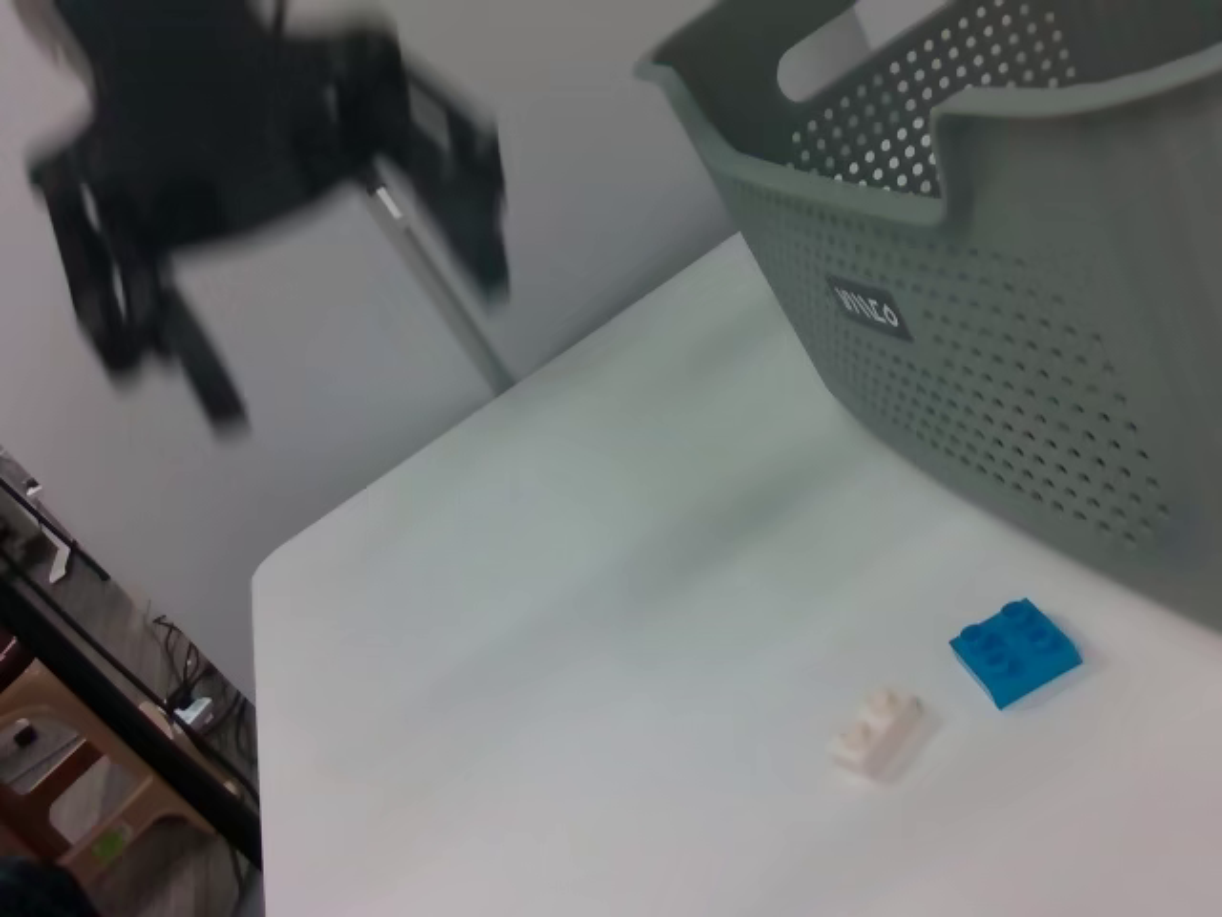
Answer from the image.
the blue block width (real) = 32 millimetres
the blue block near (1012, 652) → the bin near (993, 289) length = 130 millimetres
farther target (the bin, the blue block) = the blue block
